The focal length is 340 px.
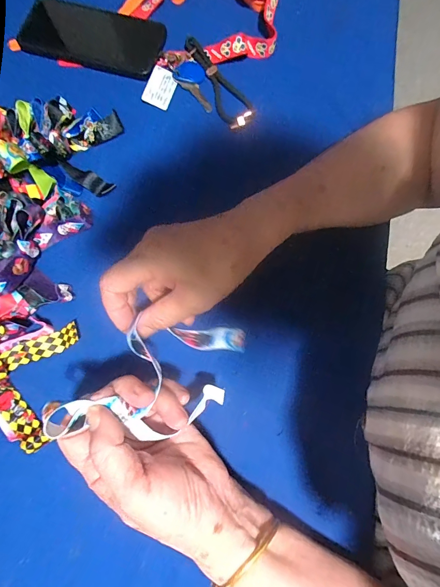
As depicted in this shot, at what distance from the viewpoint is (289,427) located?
1.047 feet

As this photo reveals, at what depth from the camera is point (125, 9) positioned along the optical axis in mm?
458

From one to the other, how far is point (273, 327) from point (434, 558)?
0.21m

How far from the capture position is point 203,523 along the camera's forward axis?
23.0 centimetres

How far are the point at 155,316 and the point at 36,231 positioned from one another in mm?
166

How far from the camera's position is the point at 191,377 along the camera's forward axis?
32.4 centimetres

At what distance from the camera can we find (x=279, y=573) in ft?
0.78

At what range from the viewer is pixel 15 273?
1.039ft

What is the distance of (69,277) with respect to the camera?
1.124 ft

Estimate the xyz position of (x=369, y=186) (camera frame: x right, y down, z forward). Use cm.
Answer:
(13.5, -9.6, 29.7)

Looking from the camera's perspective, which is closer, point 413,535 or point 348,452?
point 413,535

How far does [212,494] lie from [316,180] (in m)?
0.26

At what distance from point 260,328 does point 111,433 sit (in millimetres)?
175

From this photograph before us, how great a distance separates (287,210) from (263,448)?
214mm

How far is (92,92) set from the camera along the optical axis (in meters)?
0.40

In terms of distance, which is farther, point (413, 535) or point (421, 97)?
point (421, 97)

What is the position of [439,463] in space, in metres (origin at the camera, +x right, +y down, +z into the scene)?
(0.108, 0.083, 0.168)

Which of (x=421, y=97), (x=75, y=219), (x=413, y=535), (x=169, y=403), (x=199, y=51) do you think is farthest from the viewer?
(x=421, y=97)

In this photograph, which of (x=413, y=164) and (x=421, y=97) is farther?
(x=421, y=97)

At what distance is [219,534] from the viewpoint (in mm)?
234

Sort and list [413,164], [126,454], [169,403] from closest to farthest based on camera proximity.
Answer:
1. [126,454]
2. [169,403]
3. [413,164]

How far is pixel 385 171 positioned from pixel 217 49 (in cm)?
25.5

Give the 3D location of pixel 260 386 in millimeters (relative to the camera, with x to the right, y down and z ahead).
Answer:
(39, 89, 327)
